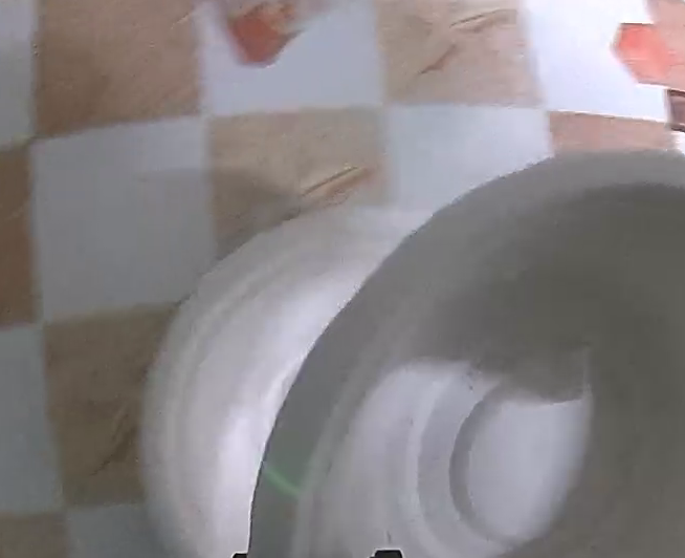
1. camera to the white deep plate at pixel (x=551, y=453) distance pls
15.2 cm
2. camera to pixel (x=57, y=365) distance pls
19.6 cm
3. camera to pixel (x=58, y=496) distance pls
19.2 cm
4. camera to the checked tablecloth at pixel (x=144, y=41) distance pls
20.9 cm
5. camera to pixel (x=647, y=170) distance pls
9.6 cm
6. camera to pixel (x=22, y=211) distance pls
19.8 cm
